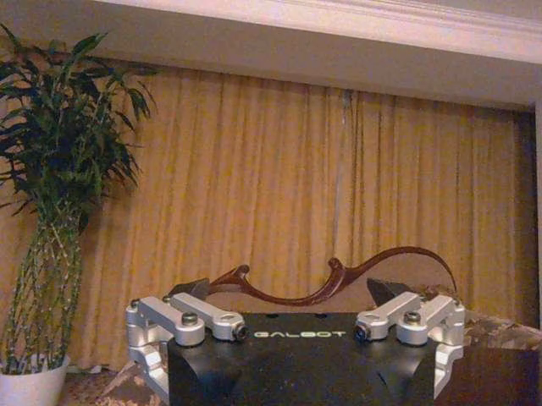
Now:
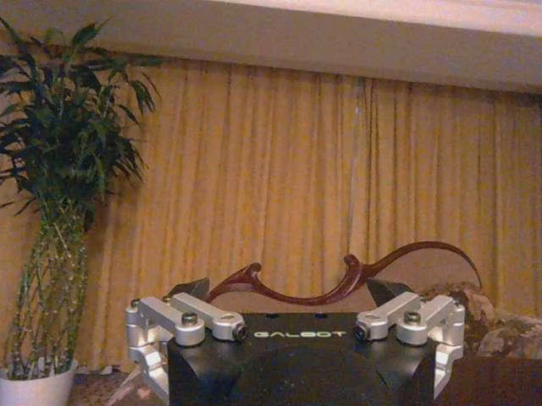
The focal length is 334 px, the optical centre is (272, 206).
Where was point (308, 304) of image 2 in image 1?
[294, 304]
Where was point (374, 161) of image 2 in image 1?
[359, 170]
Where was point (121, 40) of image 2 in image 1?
[118, 48]
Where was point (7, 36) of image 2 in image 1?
[8, 45]
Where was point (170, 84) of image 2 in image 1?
[165, 91]
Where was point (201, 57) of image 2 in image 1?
[196, 67]
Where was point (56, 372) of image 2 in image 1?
[49, 368]
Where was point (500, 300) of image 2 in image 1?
[473, 302]
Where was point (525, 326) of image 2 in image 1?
[492, 325]
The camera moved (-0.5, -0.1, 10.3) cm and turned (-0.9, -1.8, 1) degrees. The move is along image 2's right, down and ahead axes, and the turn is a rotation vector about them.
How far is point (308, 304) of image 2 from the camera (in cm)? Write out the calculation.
Match in image 1: (294, 304)
Lens distortion: small
Without the rotation = (294, 304) rotated by (0.9, 1.8, -1) degrees = (306, 298)
Shift in y = 298 - 304 = -6 px, too small to triangulate
Estimated depth ≈ 188.6 cm
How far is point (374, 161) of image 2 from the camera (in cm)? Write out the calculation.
Match in image 1: (359, 170)
Lens distortion: small
Without the rotation = (359, 170) rotated by (0.9, 1.8, -1) degrees = (370, 163)
Shift in x = 370 - 374 = -4 px, too small to triangulate
Estimated depth ≈ 255.2 cm
